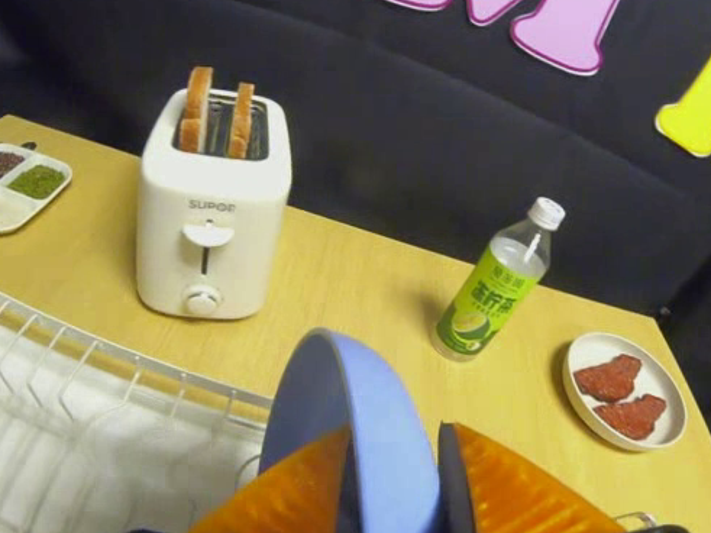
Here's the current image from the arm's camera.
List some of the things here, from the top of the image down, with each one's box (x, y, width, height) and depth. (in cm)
1. toast slice: [177, 67, 36, 87], 34.6 cm
2. white toaster: [136, 88, 155, 232], 32.5 cm
3. green labeled plastic bottle: [432, 197, 133, 164], 41.6 cm
4. brown meat piece: [575, 353, 66, 50], 51.7 cm
5. brown meat piece: [595, 394, 71, 46], 47.4 cm

